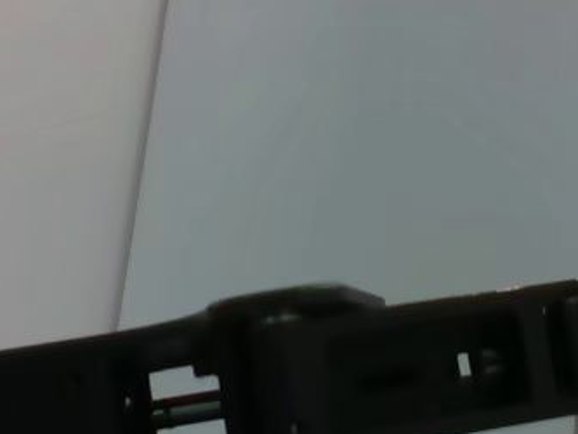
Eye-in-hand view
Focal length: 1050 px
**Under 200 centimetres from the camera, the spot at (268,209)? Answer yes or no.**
Yes

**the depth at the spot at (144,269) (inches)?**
31.7 inches

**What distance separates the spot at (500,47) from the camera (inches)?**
24.1 inches

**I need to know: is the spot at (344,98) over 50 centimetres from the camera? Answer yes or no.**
Yes

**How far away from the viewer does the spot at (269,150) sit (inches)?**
28.9 inches

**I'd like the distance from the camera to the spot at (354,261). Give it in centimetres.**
65.0 centimetres

